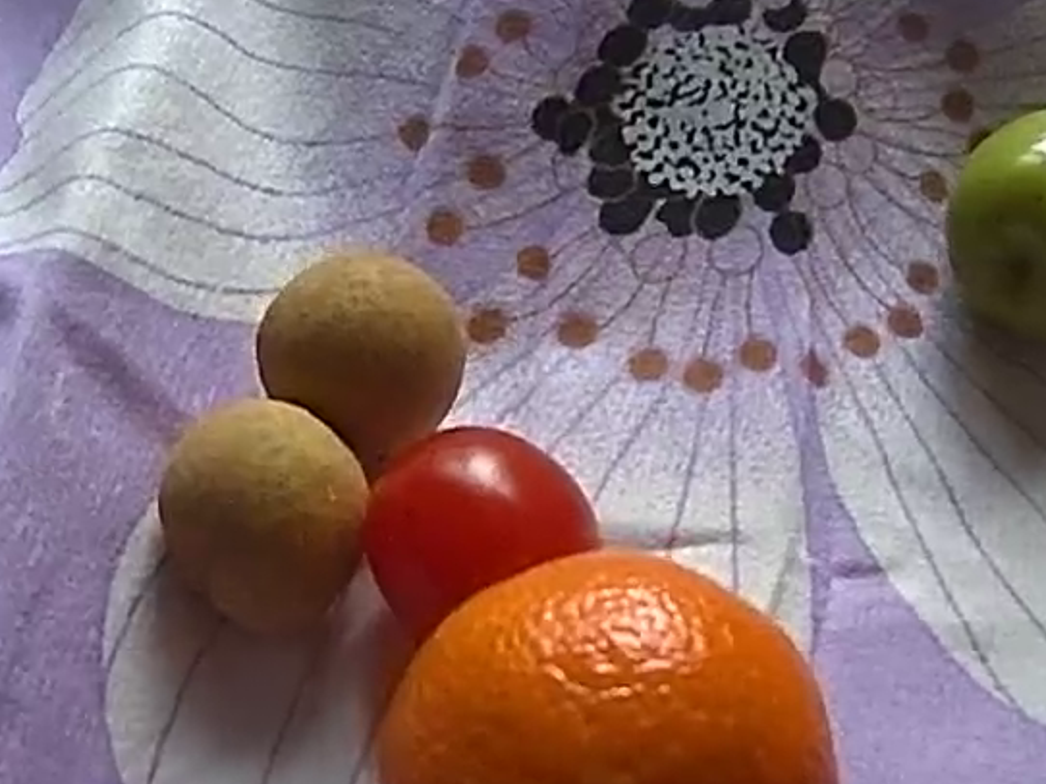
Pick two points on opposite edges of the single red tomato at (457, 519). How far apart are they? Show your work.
True size ≈ 2.4 cm
Edges: (370, 565), (560, 466)
Size in the image = √((560 − 370)² + (565 − 466)²) = 214 px
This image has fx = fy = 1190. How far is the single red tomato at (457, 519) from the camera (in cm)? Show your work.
Distance = focal length × true size ÷ size in the image = 1190 × 2.4 ÷ 214 = 13.3 cm
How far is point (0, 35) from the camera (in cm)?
17.4
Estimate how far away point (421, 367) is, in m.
0.146
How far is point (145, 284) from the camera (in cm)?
14.2
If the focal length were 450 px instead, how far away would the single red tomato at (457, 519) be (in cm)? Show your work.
Distance = focal length × true size ÷ size in the image = 450 × 2.4 ÷ 214 = 5.0 cm
